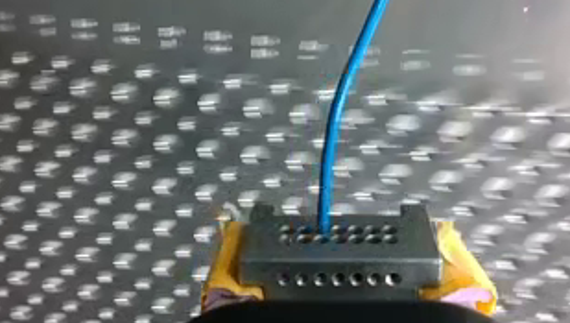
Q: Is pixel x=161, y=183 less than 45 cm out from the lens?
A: Yes
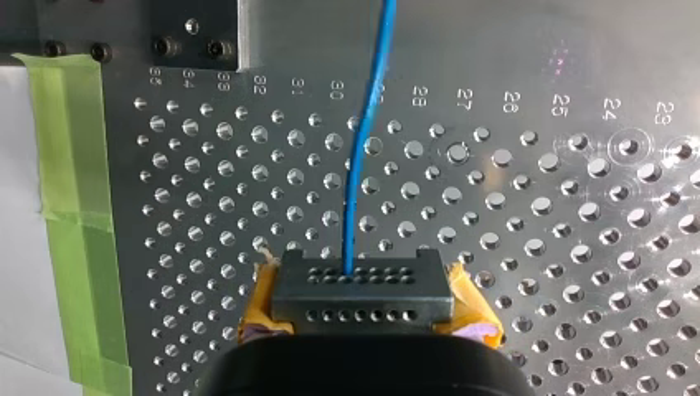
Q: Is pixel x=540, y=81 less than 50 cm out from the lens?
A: Yes
